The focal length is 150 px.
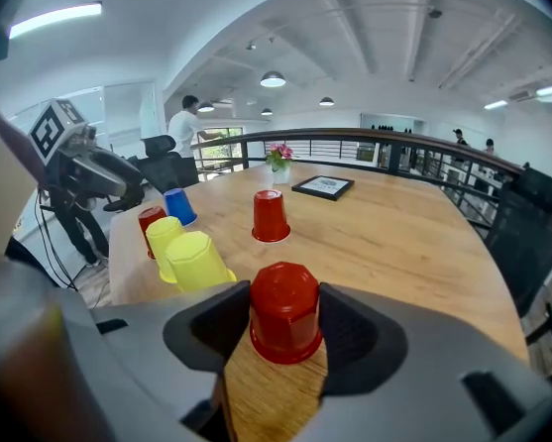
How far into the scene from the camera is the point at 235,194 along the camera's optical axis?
47.7cm

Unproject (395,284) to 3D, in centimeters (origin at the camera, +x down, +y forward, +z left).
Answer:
(8.9, 16.0, -15.9)

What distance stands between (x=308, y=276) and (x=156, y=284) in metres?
0.224

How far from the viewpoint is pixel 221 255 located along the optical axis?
239 mm

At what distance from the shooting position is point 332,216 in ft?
1.064

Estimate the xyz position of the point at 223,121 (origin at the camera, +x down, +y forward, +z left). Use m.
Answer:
(-3.628, 4.715, 1.974)

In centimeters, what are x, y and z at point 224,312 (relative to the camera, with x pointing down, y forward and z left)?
(4.8, 7.1, 2.7)

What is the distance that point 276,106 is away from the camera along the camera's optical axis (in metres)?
5.076

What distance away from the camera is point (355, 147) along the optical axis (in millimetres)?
4749

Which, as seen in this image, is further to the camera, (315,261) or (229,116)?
(229,116)

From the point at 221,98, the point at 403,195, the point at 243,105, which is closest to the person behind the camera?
the point at 403,195

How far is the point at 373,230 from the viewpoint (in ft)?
0.874

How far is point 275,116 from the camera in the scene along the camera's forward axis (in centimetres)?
540.3

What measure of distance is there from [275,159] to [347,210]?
293 millimetres

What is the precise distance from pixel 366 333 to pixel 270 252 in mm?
197

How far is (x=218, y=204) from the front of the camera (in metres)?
0.416

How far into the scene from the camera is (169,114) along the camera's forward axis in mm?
3296

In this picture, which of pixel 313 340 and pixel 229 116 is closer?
pixel 313 340

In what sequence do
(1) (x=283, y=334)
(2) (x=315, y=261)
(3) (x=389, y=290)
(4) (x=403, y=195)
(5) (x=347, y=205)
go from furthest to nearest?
(4) (x=403, y=195), (5) (x=347, y=205), (2) (x=315, y=261), (3) (x=389, y=290), (1) (x=283, y=334)

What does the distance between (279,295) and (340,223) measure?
9.68 inches

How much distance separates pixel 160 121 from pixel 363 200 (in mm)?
3319

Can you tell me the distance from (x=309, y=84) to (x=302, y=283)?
6320 mm

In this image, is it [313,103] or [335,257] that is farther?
[313,103]
